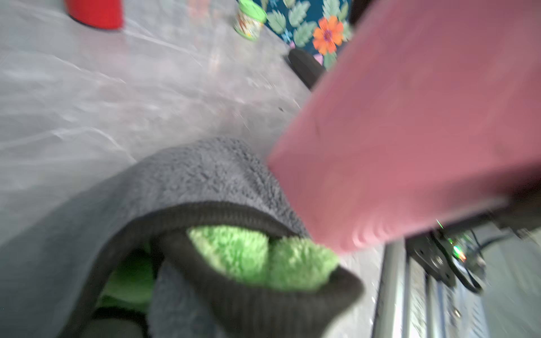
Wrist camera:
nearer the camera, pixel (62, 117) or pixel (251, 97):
pixel (62, 117)
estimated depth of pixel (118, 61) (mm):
233
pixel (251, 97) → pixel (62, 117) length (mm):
226
